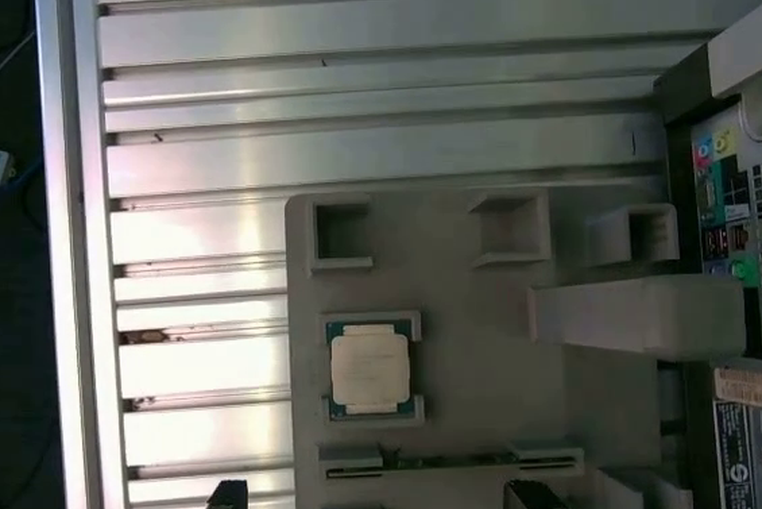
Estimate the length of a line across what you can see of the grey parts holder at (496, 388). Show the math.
Physical size ≈ 21.6 cm
Opposite edges: (290, 374), (654, 362)
Size in pixels = √((654 − 290)² + (374 − 362)²) = 364 px
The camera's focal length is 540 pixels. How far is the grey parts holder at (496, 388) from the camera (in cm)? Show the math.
Distance from the camera = focal length × physical size ÷ size in pixels = 540 × 21.6 ÷ 364 = 32.0 cm
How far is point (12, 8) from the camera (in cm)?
114.0
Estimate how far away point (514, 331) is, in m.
0.31
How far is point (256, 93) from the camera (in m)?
0.32
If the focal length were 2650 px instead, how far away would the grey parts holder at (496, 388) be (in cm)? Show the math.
Distance from the camera = focal length × physical size ÷ size in pixels = 2650 × 21.6 ÷ 364 = 157.3 cm
